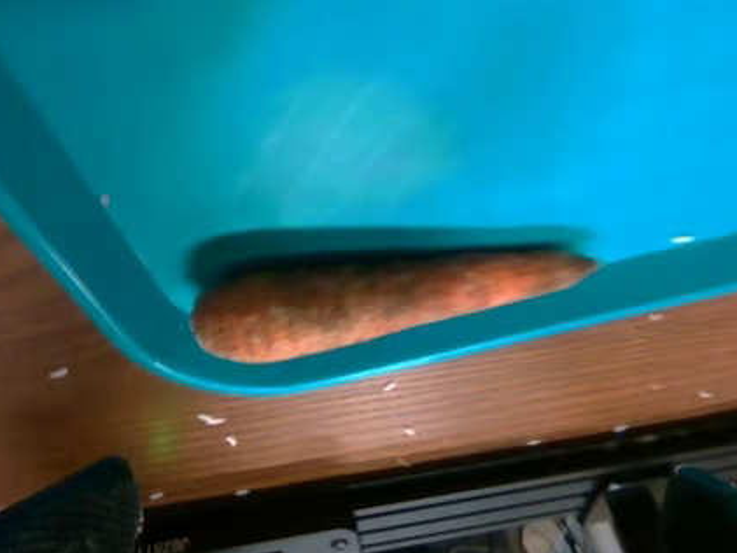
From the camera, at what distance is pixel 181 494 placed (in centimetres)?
27.9

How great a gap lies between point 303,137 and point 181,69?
3.2cm

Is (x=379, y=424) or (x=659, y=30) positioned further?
(x=379, y=424)

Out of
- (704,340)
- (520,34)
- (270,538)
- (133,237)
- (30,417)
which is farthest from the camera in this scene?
(270,538)

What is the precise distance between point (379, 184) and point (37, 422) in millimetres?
165

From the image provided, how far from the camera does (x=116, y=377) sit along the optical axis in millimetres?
210

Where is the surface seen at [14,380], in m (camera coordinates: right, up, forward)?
(-0.123, -0.036, 0.204)

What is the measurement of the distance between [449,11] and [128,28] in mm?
70

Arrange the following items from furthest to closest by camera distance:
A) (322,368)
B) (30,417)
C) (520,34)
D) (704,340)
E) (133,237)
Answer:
1. (704,340)
2. (30,417)
3. (322,368)
4. (133,237)
5. (520,34)

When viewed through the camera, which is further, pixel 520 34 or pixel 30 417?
pixel 30 417

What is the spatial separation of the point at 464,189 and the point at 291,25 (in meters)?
0.067

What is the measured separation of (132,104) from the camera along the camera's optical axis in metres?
0.136

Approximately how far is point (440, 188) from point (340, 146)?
32mm

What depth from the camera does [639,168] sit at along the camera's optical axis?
16.8 cm

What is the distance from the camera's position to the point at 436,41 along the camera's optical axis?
0.134m

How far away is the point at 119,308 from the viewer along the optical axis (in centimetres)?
16.8

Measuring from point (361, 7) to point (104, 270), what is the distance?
0.098m

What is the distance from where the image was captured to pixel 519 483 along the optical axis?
29.1 cm

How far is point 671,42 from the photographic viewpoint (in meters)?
0.140

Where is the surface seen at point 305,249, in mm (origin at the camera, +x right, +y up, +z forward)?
(-19, 8, 174)

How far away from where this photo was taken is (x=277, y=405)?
238 mm

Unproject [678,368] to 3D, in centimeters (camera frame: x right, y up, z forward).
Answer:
(14.7, -4.4, 26.0)

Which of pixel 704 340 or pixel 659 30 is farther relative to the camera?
pixel 704 340
